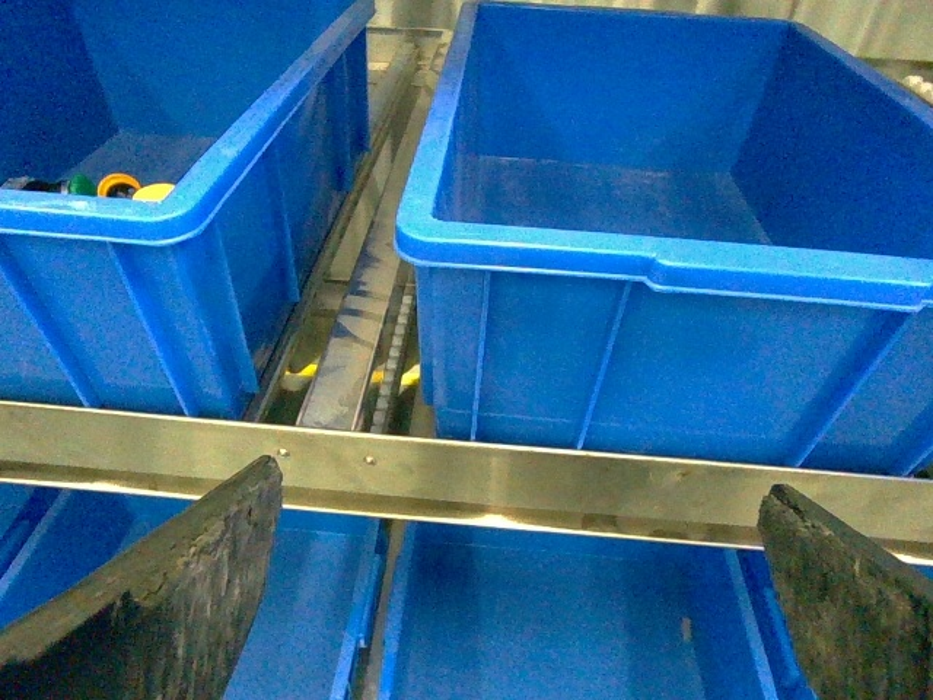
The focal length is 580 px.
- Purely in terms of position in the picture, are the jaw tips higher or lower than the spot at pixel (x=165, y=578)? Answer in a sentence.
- The jaw tips are higher in the picture.
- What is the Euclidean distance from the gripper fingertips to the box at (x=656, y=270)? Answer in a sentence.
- I'd put it at 17.8cm.
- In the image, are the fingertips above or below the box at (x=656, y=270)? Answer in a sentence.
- The fingertips appear below the box at (x=656, y=270) in the image.
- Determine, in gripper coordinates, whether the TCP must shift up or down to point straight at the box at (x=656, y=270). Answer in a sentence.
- Shift down.
